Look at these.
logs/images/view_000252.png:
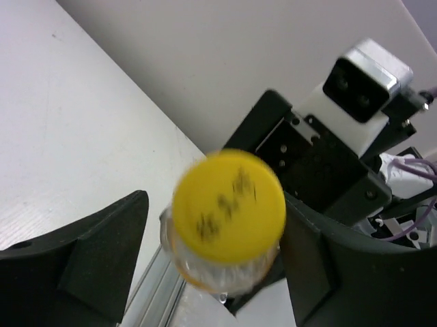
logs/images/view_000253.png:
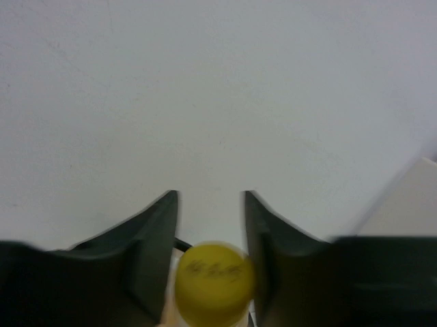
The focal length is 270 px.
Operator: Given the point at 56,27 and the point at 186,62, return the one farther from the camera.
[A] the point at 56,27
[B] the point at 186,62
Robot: [B] the point at 186,62
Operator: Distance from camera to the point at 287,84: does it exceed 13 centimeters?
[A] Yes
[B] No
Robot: [A] Yes
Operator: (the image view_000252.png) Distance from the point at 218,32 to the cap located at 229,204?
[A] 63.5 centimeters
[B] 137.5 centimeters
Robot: [A] 63.5 centimeters
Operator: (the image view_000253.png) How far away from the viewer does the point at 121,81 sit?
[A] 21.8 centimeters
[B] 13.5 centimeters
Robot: [A] 21.8 centimeters
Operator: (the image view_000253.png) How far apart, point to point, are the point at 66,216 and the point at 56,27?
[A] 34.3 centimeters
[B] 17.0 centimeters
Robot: [B] 17.0 centimeters
